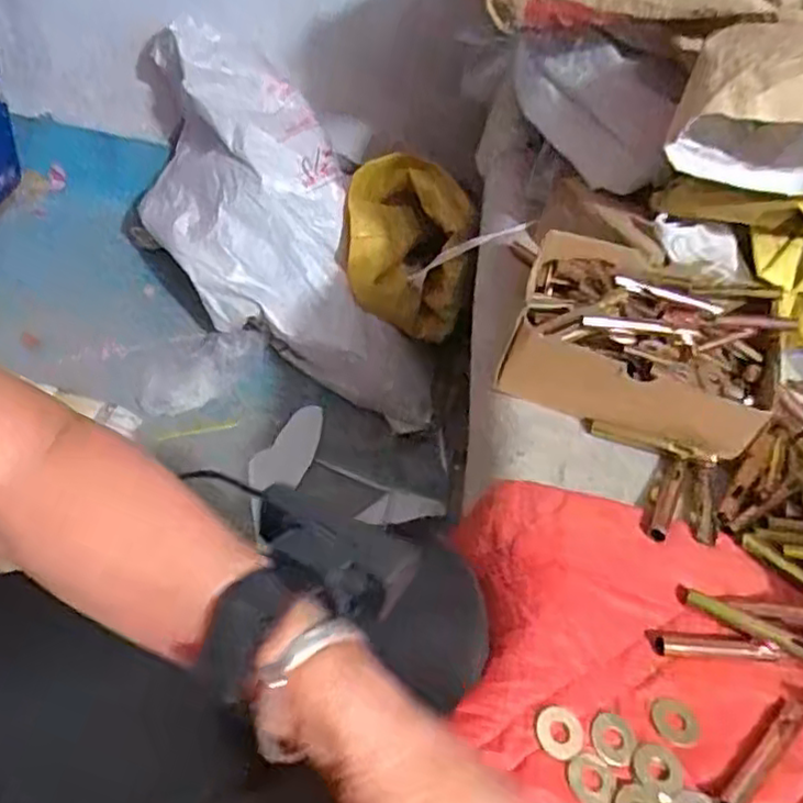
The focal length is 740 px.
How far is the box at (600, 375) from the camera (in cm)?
57.5
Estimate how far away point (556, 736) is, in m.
0.38
